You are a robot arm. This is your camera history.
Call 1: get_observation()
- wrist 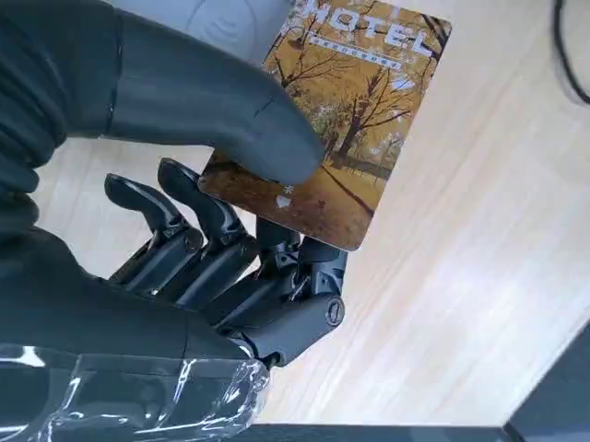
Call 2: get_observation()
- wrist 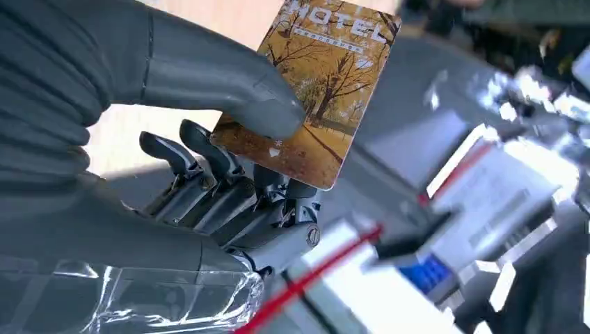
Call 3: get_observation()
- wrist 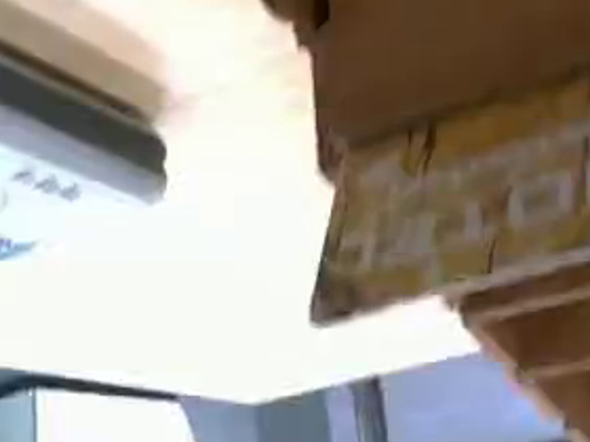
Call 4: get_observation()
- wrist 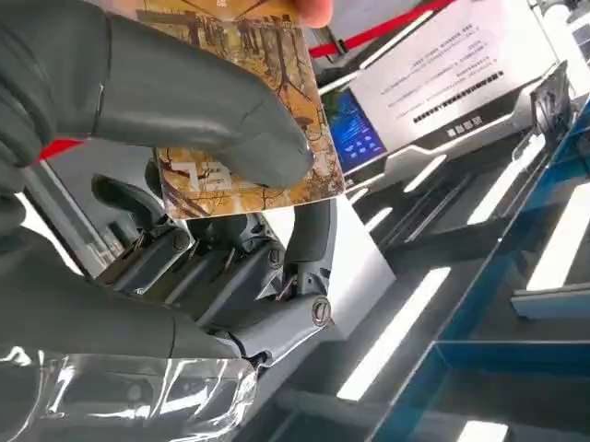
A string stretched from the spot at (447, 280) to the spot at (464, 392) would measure 65.9 in.
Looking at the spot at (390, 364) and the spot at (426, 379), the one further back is the spot at (390, 364).
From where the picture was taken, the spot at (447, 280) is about 151.4 in away.
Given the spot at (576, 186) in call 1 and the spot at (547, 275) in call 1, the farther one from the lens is the spot at (547, 275) in call 1.
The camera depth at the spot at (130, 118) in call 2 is 12.1 in.
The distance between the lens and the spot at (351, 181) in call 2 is 56.6 in.
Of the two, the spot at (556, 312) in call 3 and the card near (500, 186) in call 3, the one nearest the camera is the card near (500, 186) in call 3.
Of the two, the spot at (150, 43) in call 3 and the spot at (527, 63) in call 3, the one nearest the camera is the spot at (527, 63) in call 3.
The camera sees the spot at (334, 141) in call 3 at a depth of 6.2 in.
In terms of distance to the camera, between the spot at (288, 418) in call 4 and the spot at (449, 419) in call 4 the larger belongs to the spot at (288, 418) in call 4.
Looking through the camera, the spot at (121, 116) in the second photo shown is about 11.8 in away.
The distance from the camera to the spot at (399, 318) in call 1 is 12.4 in.
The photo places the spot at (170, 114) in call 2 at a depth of 13.4 in.
